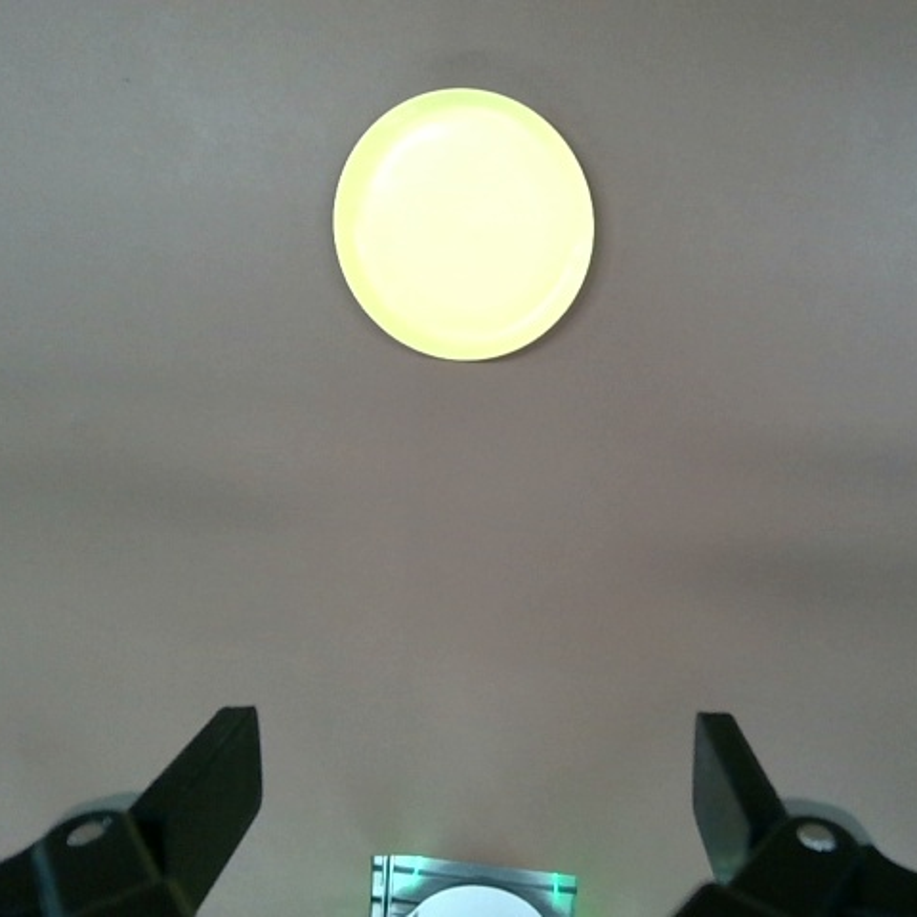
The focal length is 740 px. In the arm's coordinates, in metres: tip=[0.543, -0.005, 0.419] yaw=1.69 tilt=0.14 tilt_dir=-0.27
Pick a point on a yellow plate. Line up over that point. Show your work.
Yellow plate: at (463, 205)
Going straight down, the gripper lands at: (543, 404)
Error right in the image ≈ -0.057 m
Error up in the image ≈ 0.148 m
Image right, in the arm's axes = (cos(yaw), sin(yaw)) = (cos(1.69), sin(1.69)) = (-0.119, 0.993)
Image up, in the arm's axes = (-sin(yaw), cos(yaw)) = (-0.993, -0.119)
Move = error right × image right + error up × image up = -0.057 × (-0.119, 0.993) + 0.148 × (-0.993, -0.119) = (-0.140, -0.074) m
Target = tip + move = (0.543, -0.005) + (-0.140, -0.074) = (0.403, -0.079) m
Distance to move = √((-0.140)² + (-0.074)²) = 0.158 m
Already lined up (within 0.02 m)? 0.158 ≥ 0.02, so no
